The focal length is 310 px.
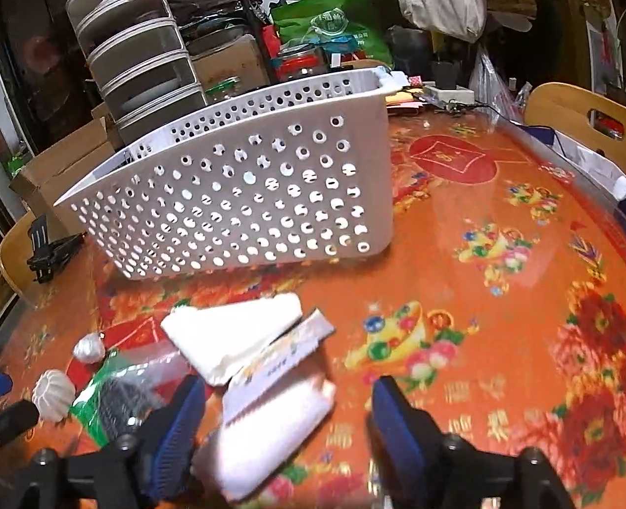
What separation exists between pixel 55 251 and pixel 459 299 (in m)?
0.55

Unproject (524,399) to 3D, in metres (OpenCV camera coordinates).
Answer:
(0.115, 0.071, 0.119)

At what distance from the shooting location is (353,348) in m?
0.17

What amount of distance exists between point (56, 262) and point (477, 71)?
1045mm

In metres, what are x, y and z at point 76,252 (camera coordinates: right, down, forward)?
(-0.412, -0.019, 0.416)

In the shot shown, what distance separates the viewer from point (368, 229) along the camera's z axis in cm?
19.9

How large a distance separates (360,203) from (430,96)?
49.5 cm

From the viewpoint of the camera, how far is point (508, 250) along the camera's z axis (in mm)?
205

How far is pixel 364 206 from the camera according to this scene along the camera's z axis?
0.608 ft

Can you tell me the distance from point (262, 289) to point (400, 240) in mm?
116

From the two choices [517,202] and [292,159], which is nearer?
[292,159]

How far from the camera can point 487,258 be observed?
0.20 metres

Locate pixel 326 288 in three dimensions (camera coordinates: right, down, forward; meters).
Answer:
(0.009, 0.024, 0.213)

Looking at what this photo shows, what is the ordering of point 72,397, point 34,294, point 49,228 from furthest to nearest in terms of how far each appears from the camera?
point 49,228
point 34,294
point 72,397

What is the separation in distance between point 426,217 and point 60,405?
0.35 meters

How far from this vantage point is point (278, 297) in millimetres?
188

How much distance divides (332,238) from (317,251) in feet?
0.06

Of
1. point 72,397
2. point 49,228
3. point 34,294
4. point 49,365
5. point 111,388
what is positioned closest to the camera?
point 111,388

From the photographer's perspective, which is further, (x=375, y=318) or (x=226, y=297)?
(x=226, y=297)

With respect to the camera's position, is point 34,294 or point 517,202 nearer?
point 517,202

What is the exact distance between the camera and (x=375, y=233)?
202 millimetres

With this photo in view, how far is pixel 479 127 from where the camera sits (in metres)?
0.43

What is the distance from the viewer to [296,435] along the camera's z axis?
11.9cm
